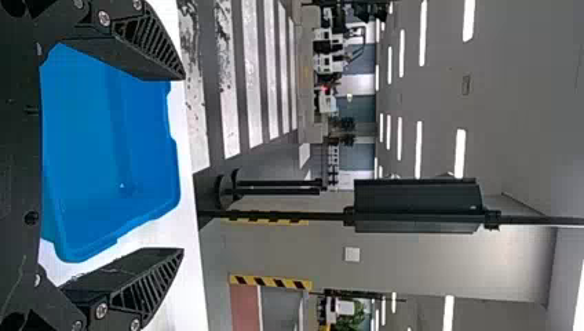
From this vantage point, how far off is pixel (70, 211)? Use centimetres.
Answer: Pixel (70, 211) is at a depth of 40.6 cm.
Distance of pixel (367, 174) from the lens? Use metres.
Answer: From the lens, pixel (367, 174) is about 12.499 m away.
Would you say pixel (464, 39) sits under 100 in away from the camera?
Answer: no
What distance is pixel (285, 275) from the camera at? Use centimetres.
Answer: In this image, the depth of pixel (285, 275) is roughly 270.8 cm.
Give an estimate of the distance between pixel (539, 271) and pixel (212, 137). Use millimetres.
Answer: The distance from pixel (539, 271) to pixel (212, 137) is 2838 mm.
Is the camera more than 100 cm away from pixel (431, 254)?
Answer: yes
